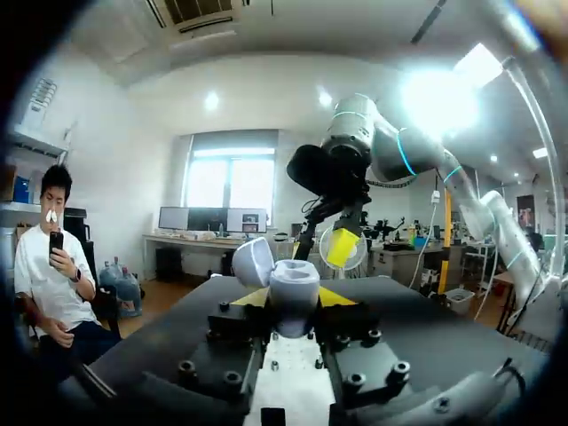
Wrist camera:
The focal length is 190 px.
Prompt: Looking at this photo, what's the depth of pixel [322, 130] (metres)? Roughly is fine.
Response: 2.9 m.

Prompt: Looking at this photo, what's the depth of pixel [169, 179] (metres)? Roughly is fine.
Response: 2.8 m.

Prompt: Looking at this photo, what's the depth of pixel [199, 264] (metres)? Roughly is fine.
Response: 2.7 m.

Prompt: Looking at this photo, what's the depth of pixel [251, 231] (metres)? Roughly is fine.
Response: 2.5 m.

